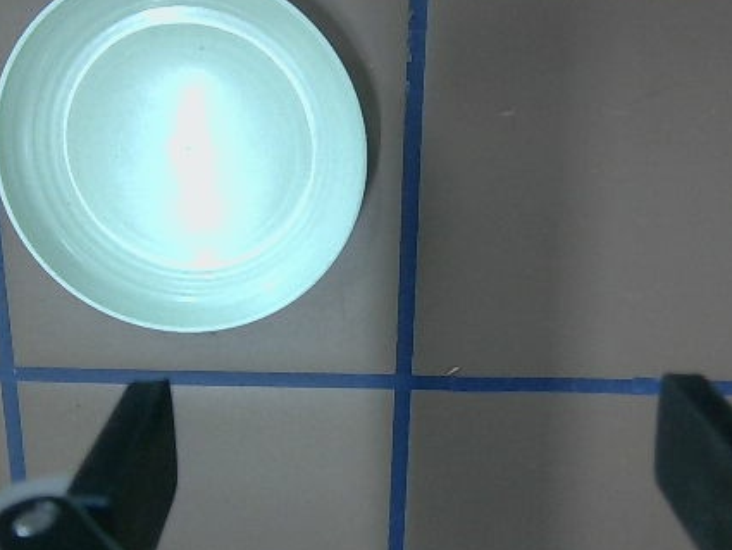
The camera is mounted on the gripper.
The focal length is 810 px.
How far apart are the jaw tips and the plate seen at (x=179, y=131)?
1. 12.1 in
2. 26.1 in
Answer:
1
